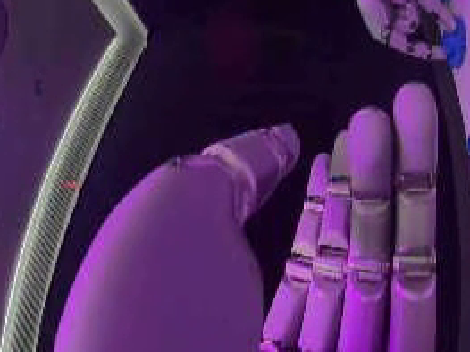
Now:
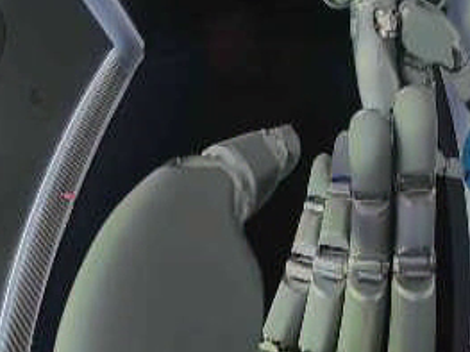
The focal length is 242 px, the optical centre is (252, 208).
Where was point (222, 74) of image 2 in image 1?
[225, 61]
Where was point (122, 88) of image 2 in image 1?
[124, 78]
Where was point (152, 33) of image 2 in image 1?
[155, 21]
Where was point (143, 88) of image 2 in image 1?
[146, 78]
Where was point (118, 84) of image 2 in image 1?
[120, 75]
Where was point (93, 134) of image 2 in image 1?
[96, 125]
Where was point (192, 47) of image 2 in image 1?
[194, 35]
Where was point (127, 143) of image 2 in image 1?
[131, 133]
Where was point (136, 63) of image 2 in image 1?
[139, 52]
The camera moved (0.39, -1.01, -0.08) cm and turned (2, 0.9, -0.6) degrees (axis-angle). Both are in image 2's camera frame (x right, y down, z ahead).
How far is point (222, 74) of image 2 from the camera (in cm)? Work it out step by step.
Match in image 1: (225, 61)
Lens distortion: too large to triangulate
Depth by eye ≈ 105.3 cm
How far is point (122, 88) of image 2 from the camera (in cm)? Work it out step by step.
Match in image 1: (124, 78)
Lens distortion: too large to triangulate
Depth by eye ≈ 133.2 cm
